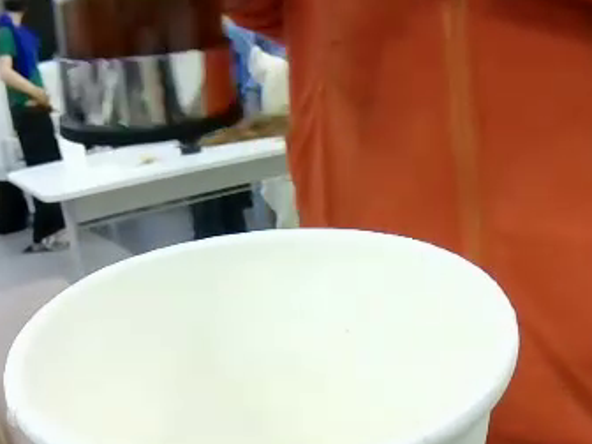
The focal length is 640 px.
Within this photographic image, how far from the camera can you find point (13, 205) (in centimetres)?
464.8

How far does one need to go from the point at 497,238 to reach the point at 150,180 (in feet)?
4.571

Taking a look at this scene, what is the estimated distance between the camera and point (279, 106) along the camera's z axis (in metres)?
2.667

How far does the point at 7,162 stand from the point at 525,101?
5851mm

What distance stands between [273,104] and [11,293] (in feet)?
6.527

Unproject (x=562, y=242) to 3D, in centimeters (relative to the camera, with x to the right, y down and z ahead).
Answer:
(12.1, 0.6, 27.5)

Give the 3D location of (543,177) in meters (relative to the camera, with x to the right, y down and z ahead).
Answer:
(0.111, -0.022, 0.276)

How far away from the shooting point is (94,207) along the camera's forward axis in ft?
5.195

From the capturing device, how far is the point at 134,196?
1.608 metres

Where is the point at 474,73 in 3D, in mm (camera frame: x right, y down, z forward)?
(82, -69, 282)

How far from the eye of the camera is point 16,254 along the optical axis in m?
4.024

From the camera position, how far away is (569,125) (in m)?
0.267

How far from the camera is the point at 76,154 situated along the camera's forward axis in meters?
1.894

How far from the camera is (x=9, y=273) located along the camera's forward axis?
143.72 inches

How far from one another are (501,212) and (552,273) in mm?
37

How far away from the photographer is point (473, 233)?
301mm
